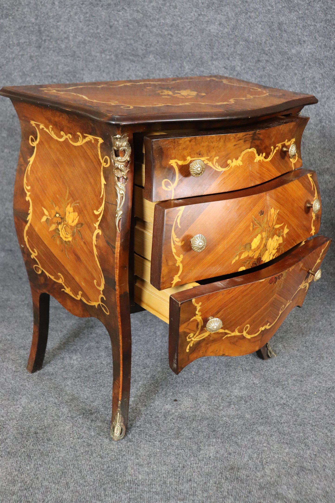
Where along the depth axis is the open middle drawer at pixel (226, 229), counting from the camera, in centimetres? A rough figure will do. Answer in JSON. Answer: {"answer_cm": 176}
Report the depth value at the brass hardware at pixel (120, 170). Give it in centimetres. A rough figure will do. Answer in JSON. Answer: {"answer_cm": 165}
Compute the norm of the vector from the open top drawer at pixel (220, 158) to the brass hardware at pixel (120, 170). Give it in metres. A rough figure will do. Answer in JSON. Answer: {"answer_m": 0.24}
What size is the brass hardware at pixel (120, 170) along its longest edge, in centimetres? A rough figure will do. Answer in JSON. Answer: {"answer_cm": 21}
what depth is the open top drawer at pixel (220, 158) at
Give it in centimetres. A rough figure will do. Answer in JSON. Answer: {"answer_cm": 174}
